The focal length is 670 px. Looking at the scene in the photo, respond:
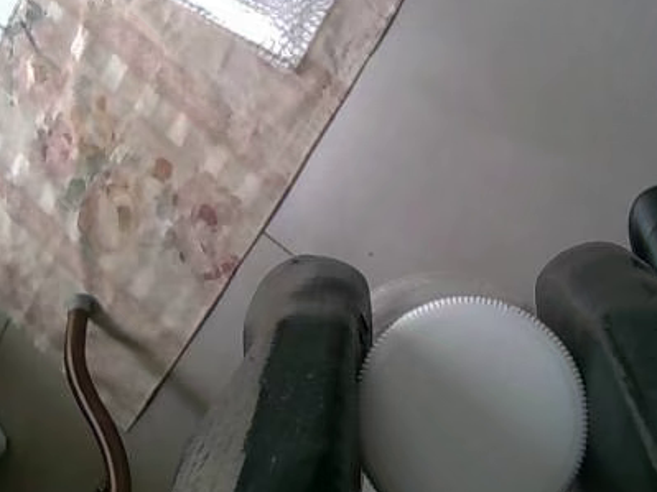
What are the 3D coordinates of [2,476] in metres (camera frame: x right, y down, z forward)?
(-0.437, 0.311, 0.941)

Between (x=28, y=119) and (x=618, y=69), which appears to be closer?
(x=618, y=69)

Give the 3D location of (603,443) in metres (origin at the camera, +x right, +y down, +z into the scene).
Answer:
(0.028, 0.021, 0.066)

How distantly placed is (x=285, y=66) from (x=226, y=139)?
104 millimetres

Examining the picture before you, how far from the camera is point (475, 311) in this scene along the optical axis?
7.7 centimetres

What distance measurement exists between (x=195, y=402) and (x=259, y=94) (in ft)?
1.18

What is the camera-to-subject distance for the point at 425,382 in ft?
0.25

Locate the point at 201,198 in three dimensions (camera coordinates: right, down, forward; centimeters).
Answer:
(-13.8, -5.2, 75.0)

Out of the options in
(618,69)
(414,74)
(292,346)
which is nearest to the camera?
(292,346)

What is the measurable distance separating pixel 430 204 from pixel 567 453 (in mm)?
576

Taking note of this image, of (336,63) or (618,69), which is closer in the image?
(618,69)

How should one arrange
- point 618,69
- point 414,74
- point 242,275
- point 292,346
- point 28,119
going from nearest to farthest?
point 292,346, point 618,69, point 414,74, point 242,275, point 28,119

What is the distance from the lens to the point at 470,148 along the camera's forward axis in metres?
0.61

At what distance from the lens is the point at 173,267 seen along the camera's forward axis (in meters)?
0.78

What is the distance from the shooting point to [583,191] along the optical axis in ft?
1.89

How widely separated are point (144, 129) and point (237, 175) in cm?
13.1

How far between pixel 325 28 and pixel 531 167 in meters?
0.24

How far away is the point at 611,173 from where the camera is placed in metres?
0.56

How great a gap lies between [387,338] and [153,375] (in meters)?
0.77

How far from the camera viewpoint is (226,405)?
69 mm

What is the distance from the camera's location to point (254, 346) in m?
0.08

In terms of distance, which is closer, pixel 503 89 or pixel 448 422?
pixel 448 422

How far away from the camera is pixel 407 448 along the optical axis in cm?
7.3
